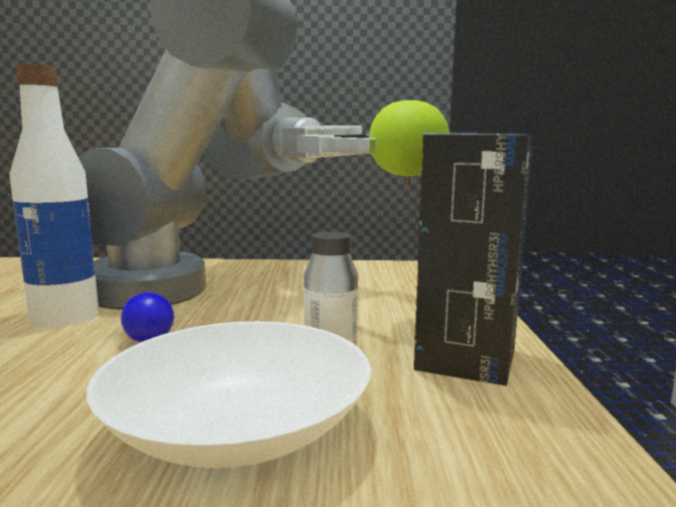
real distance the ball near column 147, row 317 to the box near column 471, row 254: 263 millimetres.
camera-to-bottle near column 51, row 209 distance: 473 millimetres.
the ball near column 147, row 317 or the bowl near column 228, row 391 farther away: The ball.
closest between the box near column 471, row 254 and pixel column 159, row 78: The box near column 471, row 254.
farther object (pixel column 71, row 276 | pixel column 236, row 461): Pixel column 71, row 276.
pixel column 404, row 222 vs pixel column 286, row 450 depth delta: 720 millimetres.
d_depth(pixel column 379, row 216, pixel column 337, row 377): 634 millimetres.
